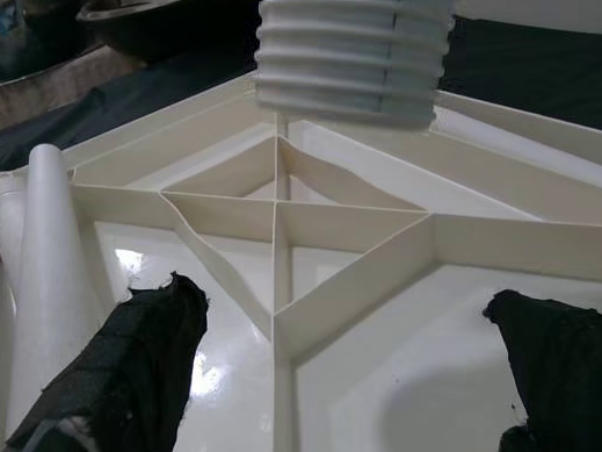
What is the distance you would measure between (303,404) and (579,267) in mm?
151

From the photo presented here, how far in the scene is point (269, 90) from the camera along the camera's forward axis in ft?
0.447

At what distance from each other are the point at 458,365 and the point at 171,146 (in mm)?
333

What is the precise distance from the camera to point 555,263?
9.22 inches

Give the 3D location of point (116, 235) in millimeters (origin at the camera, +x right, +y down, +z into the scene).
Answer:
(-138, 7, 360)

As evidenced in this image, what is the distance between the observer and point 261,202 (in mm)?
300

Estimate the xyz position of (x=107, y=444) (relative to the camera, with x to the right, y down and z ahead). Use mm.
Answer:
(-25, 29, 62)

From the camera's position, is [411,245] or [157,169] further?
[157,169]

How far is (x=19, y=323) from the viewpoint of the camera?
20.9cm

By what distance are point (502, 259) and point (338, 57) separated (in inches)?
6.76

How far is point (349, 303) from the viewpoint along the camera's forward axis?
0.788 ft

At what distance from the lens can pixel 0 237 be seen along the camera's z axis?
1.085ft

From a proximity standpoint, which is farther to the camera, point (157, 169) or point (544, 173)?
point (157, 169)

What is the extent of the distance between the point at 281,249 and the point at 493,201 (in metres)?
0.138

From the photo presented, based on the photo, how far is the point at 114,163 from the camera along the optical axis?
423mm

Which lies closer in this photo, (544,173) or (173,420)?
(173,420)

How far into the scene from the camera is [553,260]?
0.234 meters

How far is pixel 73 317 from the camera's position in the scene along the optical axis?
0.202 metres

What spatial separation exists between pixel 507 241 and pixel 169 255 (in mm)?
211

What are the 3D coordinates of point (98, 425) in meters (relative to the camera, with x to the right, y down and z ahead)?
(-0.026, 0.025, 0.060)

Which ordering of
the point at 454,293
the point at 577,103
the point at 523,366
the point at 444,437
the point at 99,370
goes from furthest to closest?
the point at 577,103 > the point at 454,293 > the point at 444,437 > the point at 523,366 > the point at 99,370

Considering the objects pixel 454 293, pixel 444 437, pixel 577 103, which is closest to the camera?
pixel 444 437

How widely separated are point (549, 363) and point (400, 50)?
81mm
